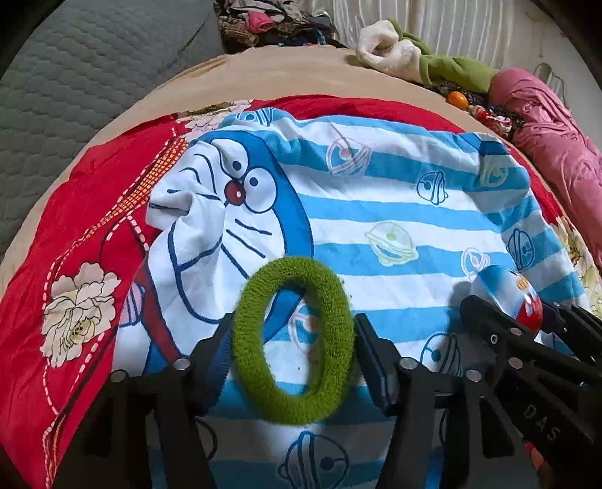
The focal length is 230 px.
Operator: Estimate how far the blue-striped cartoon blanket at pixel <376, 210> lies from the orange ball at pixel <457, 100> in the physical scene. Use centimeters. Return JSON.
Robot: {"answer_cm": 63.9}
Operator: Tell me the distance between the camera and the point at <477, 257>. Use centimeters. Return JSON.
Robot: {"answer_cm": 15.0}
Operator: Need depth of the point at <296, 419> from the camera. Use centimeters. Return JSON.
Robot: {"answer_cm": 8.9}
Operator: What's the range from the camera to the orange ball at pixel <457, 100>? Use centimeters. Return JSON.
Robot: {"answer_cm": 43.4}
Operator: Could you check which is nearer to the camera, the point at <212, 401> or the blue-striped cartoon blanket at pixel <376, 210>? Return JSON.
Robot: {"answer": "point at <212, 401>"}
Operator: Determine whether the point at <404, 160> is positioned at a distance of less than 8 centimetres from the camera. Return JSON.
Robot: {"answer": false}
